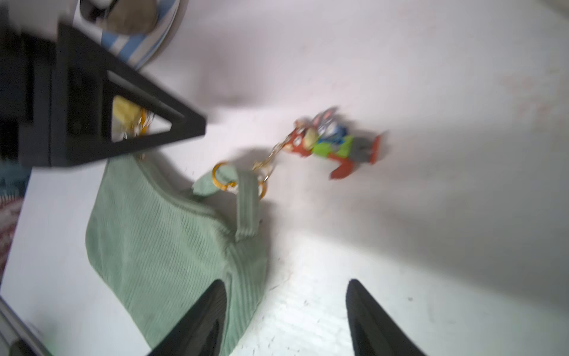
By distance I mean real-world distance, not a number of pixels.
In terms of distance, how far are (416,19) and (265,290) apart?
254 millimetres

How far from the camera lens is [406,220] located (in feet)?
0.488

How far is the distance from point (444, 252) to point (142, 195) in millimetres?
310

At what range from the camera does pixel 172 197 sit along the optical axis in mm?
221

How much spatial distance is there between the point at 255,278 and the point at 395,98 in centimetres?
17.6

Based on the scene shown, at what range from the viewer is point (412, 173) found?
0.151m

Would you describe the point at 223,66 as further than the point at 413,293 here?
Yes

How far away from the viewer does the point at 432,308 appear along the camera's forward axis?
13.6 centimetres

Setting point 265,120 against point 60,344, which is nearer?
point 265,120

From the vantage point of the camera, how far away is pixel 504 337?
4.78 inches

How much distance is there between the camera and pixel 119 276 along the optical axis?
25.9 centimetres

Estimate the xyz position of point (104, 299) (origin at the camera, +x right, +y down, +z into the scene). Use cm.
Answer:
(-24.7, 15.6, 27.2)

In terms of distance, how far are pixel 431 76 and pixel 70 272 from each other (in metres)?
0.520

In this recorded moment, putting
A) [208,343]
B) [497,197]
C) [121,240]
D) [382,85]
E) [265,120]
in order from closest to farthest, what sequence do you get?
[208,343]
[497,197]
[382,85]
[265,120]
[121,240]

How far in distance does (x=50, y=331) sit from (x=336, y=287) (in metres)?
0.458

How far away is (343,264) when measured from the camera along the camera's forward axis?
0.529 feet

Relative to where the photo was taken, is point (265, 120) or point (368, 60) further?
point (265, 120)

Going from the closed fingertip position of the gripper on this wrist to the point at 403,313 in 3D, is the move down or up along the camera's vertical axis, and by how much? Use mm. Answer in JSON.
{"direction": "down", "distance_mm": 41}

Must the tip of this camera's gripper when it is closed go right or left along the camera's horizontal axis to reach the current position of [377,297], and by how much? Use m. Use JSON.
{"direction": "right", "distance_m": 0.069}

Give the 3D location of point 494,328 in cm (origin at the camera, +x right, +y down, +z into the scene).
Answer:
(13.0, 8.8, 12.4)

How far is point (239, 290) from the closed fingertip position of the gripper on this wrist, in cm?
7.0

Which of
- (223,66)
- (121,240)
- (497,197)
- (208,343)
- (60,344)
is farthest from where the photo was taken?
(60,344)

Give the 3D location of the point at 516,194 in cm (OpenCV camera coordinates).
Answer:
(14.8, 1.1, 12.8)

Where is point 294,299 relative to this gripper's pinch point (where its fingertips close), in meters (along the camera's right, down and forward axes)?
(0.008, 0.049, 0.077)

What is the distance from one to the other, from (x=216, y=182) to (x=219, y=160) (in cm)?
3.4

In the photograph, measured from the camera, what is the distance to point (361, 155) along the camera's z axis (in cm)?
15.4

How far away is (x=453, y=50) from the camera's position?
15.1 centimetres
